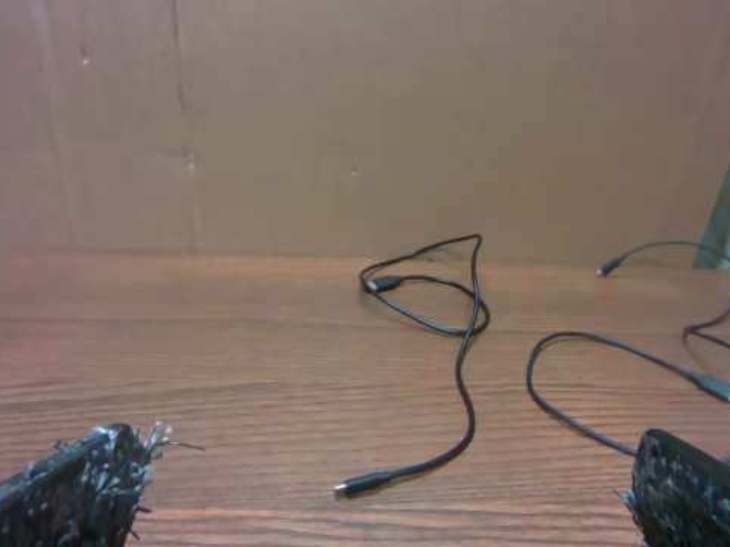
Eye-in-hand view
Question: Say how far the tool tip is from the small plug @ (715, 386). Give it in mm.
Answer: 433

